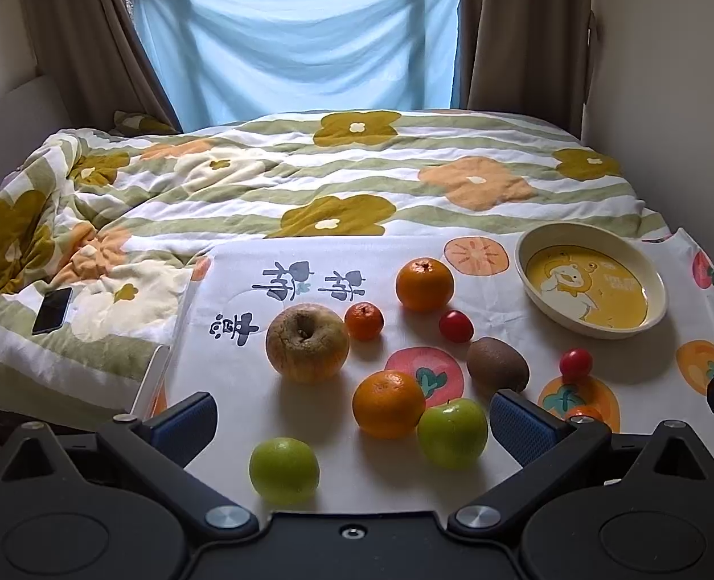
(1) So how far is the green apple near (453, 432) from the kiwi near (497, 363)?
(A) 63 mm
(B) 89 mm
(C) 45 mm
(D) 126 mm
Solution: B
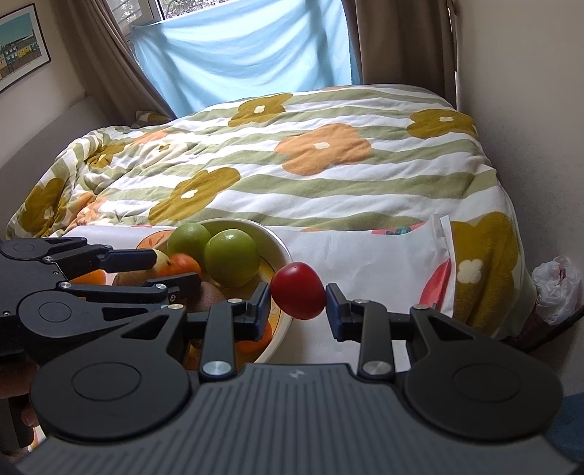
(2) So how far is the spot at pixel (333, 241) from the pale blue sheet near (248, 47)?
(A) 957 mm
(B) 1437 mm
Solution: B
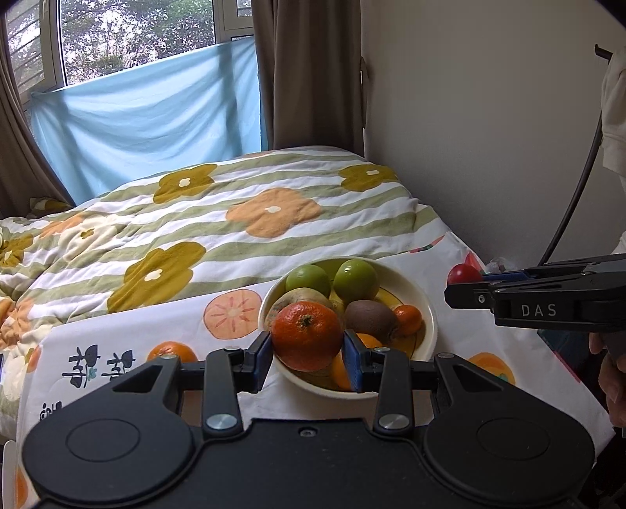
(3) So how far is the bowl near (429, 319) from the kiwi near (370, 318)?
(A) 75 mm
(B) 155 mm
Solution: A
